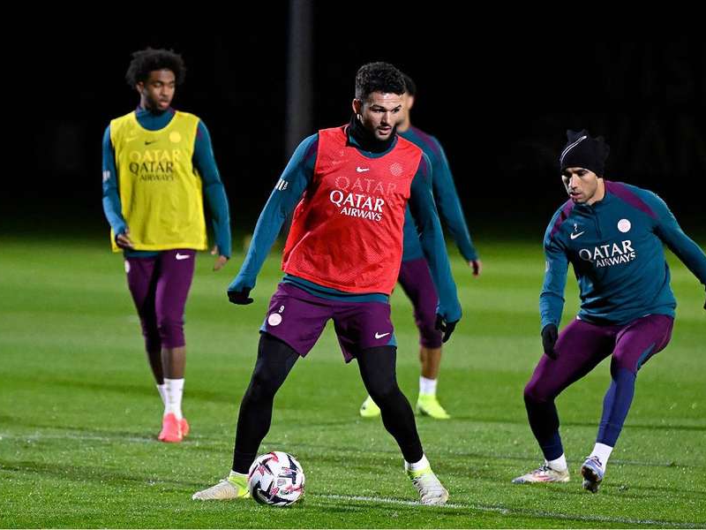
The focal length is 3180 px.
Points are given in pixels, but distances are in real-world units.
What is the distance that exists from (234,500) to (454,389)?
9.80m

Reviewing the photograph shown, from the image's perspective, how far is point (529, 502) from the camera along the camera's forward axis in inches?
579

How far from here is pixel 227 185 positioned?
238ft

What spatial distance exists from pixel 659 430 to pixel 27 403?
458 cm

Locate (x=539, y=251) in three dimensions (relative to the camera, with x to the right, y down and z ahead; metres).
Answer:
(3.01, -0.22, 51.31)

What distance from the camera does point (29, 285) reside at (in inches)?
1554

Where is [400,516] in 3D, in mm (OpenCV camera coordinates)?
(205, 1091, 13828)

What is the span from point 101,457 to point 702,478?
3.32m

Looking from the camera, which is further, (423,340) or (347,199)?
(423,340)

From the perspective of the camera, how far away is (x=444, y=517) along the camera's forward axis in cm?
1379

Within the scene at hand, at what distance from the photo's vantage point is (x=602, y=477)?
15.0 metres

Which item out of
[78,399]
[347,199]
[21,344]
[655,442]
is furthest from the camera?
[21,344]

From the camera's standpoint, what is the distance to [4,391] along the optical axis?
22988 mm

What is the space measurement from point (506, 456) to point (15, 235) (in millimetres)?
37406

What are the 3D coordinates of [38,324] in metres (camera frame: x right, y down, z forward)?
(-3.15, 0.60, 31.83)

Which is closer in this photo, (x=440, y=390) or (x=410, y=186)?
(x=410, y=186)

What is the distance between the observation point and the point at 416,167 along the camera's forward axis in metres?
14.2

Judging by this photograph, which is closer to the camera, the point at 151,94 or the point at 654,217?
the point at 654,217

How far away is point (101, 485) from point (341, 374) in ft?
33.3

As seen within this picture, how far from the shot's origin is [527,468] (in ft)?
55.5

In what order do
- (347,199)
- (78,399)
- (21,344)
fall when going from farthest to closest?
1. (21,344)
2. (78,399)
3. (347,199)

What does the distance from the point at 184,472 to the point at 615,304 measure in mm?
2442

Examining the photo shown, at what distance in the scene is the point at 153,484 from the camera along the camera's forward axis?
15.5m
